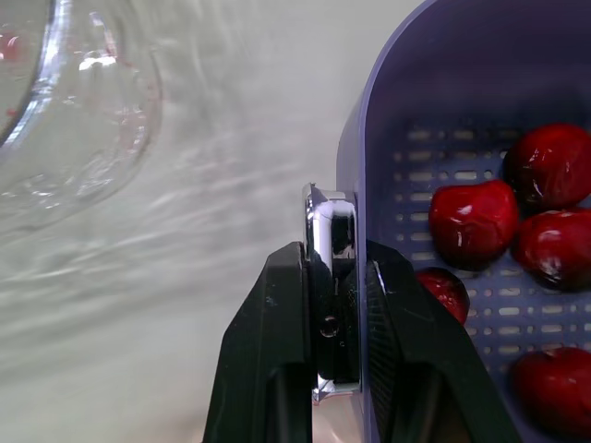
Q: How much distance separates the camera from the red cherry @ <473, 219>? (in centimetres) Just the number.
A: 11.6
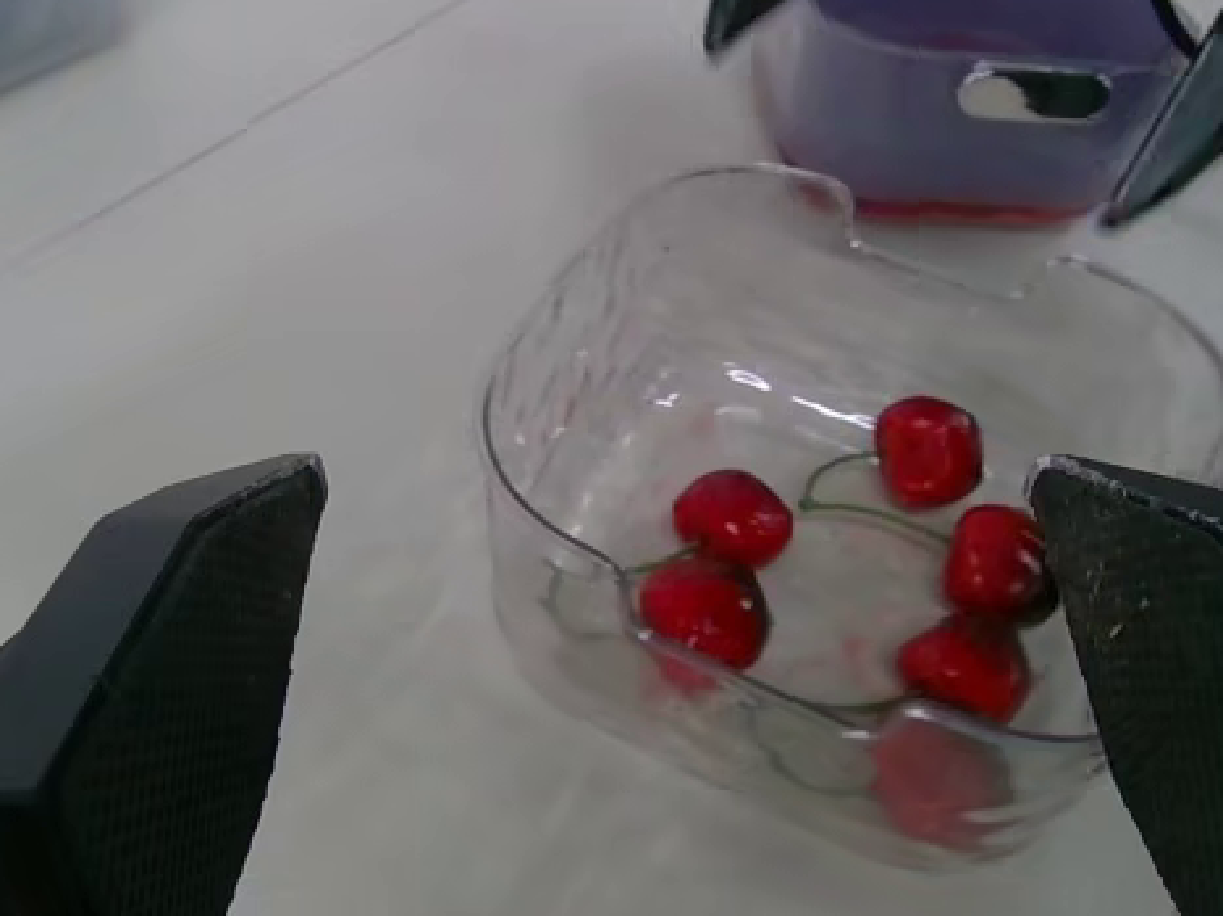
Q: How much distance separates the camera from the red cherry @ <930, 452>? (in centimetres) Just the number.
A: 29.4
